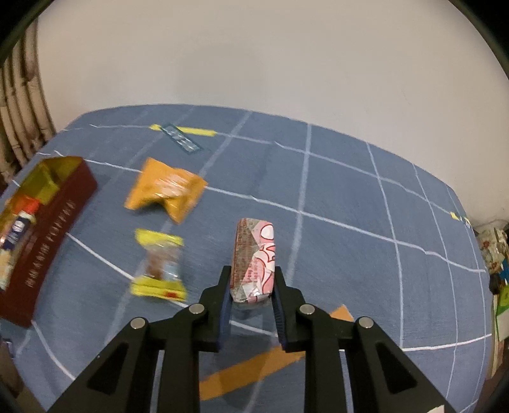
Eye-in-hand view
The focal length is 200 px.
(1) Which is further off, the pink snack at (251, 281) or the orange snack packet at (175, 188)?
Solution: The orange snack packet is the farther one.
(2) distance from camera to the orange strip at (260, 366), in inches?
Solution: The camera is 4.3 inches from the orange strip at (260, 366).
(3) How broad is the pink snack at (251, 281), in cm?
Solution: 2.3 centimetres wide.
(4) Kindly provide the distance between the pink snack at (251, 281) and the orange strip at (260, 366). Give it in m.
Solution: About 0.074 metres, straight-line.
